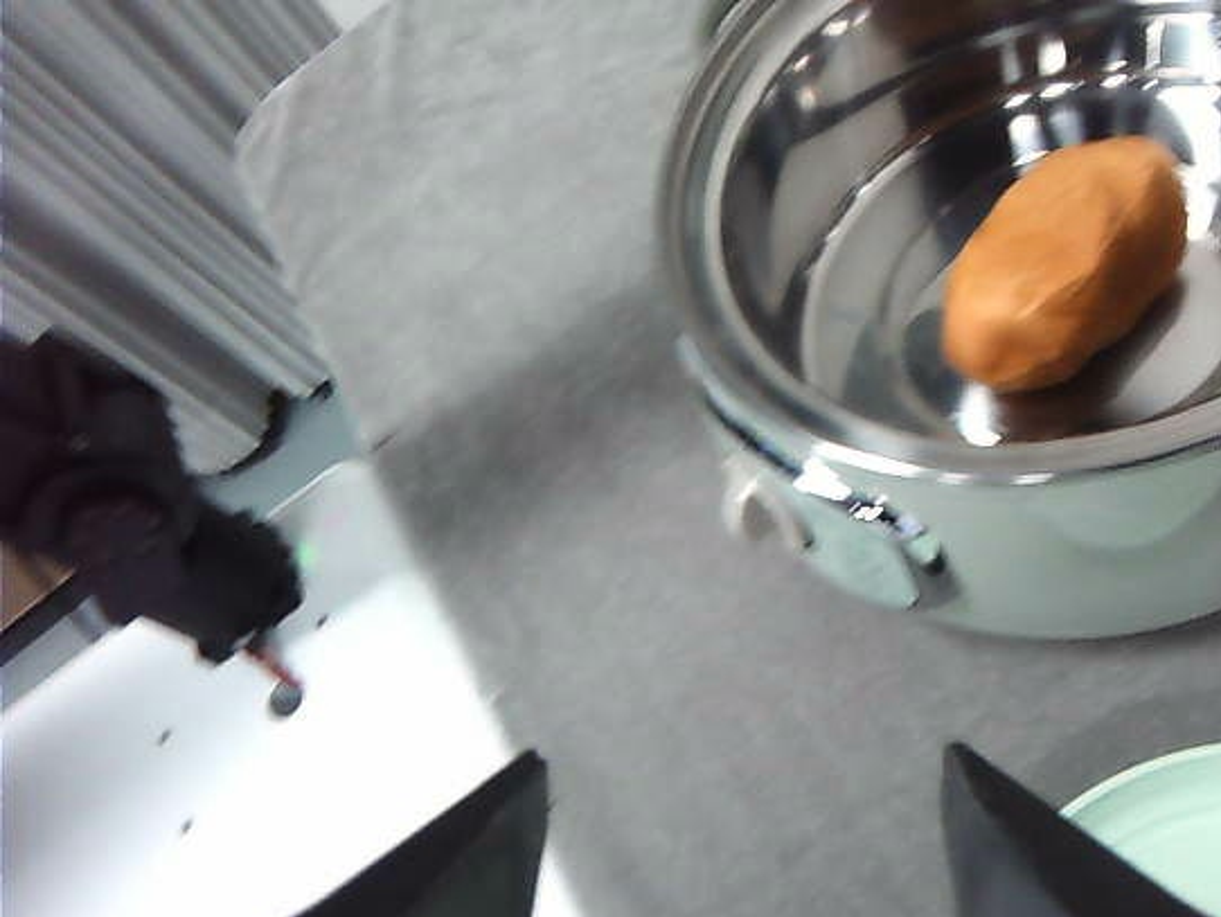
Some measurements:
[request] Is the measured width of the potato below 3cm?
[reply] no
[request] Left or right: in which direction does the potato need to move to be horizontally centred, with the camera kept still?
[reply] left
